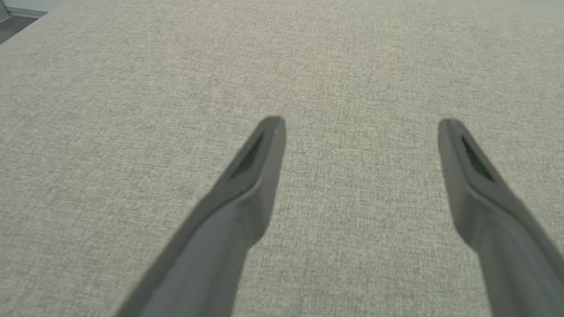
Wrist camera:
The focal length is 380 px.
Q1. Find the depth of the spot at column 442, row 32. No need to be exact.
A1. It's 30 centimetres away.

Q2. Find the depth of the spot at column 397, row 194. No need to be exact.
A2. It's 20 centimetres away.

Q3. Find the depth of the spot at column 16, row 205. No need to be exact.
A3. It's 21 centimetres away.

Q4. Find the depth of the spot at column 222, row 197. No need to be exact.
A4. It's 8 centimetres away.

